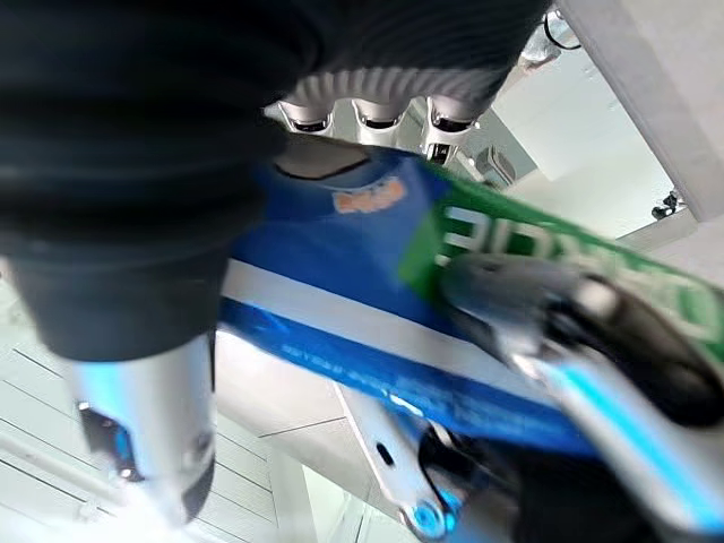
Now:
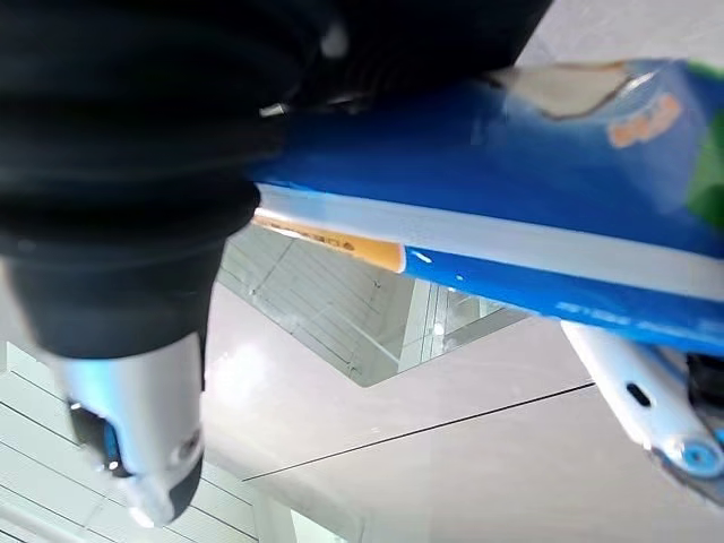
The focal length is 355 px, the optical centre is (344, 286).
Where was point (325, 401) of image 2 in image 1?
hidden
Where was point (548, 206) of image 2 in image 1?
moved
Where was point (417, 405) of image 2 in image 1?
hidden
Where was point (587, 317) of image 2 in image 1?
moved
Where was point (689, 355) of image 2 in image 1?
on the gripper
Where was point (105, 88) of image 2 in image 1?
on the gripper
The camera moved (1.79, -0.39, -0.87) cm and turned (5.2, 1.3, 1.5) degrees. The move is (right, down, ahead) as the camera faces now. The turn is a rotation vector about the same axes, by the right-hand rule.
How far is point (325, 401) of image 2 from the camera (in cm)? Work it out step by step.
Match in image 1: hidden, so can't triangulate
Estimated depth ≈ 75.7 cm
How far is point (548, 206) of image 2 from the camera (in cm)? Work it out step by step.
Match in image 1: it moved, so can't triangulate
Estimated depth ≈ 6.3 cm
